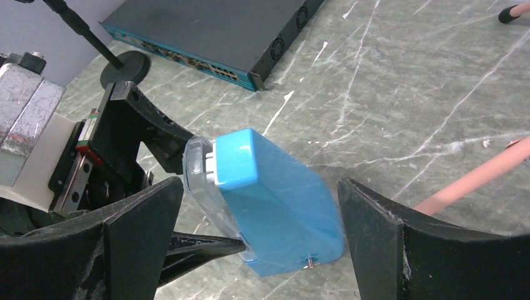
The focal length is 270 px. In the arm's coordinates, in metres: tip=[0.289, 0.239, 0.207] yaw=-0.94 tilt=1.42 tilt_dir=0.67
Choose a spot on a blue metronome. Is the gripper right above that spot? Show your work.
Blue metronome: pixel (264, 197)
Where the gripper would land: (263, 187)
Offset right in the image ≈ -0.002 m
Offset up in the image ≈ -0.002 m
Image right, in the arm's axes = (cos(yaw), sin(yaw)) = (cos(-0.94), sin(-0.94)) = (0.590, -0.808)
Image up, in the arm's axes = (-sin(yaw), cos(yaw)) = (0.808, 0.590)
Move = offset right × image right + offset up × image up = -0.002 × (0.590, -0.808) + (-0.002) × (0.808, 0.590) = (-0.003, 0.000) m
Goal = tip + move = (0.289, 0.239) + (-0.003, 0.000) = (0.286, 0.239) m
Distance to move = √((-0.003)² + 0.000²) = 0.003 m
Lined up (within 0.02 m)? 0.003 < 0.02, so yes
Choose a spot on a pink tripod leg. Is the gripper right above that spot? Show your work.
Pink tripod leg: pixel (510, 159)
Where the gripper would land: (263, 187)
Offset right in the image ≈ 0.162 m
Offset up in the image ≈ 0.032 m
Image right, in the arm's axes = (cos(yaw), sin(yaw)) = (cos(-0.94), sin(-0.94)) = (0.590, -0.808)
Image up, in the arm's axes = (-sin(yaw), cos(yaw)) = (0.808, 0.590)
Move = offset right × image right + offset up × image up = 0.162 × (0.590, -0.808) + 0.032 × (0.808, 0.590) = (0.121, -0.112) m
Goal = tip + move = (0.289, 0.239) + (0.121, -0.112) = (0.410, 0.127) m
Distance to move = √(0.121² + (-0.112)²) = 0.165 m
Lined up (within 0.02 m)? 0.165 ≥ 0.02, so no
